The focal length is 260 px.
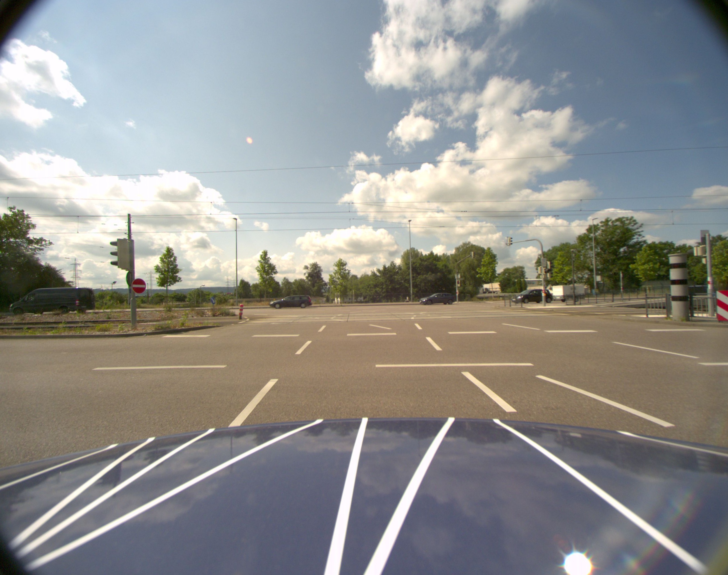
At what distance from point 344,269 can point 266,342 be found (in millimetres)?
31240

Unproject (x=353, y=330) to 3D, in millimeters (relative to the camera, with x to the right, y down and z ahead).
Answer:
(-470, 1560, 9949)

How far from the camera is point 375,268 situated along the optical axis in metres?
67.7

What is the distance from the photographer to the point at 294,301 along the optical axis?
96.1 feet

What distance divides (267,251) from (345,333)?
3196 cm

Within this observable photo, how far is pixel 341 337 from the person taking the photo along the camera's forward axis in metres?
8.55

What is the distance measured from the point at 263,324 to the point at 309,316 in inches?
162

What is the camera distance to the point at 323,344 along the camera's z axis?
7.56 meters

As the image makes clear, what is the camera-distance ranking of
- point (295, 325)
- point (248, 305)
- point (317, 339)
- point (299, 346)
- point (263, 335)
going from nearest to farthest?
point (299, 346), point (317, 339), point (263, 335), point (295, 325), point (248, 305)

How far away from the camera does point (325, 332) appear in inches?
381

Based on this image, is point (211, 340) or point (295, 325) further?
point (295, 325)

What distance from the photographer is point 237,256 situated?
35610 mm

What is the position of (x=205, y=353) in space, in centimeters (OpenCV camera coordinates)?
(-417, 165, 666)

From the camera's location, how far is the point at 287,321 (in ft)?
43.8

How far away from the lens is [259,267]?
37339 mm

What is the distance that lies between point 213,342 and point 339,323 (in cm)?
564

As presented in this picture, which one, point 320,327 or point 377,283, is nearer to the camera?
point 320,327

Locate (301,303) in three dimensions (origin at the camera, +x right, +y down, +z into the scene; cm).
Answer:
(-738, 149, 2933)

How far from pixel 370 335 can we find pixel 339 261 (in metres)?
30.8

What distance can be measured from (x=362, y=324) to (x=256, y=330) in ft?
14.3

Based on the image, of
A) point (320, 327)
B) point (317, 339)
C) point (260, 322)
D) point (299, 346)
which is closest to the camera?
point (299, 346)

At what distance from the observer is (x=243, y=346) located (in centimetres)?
743

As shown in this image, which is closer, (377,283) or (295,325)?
(295,325)
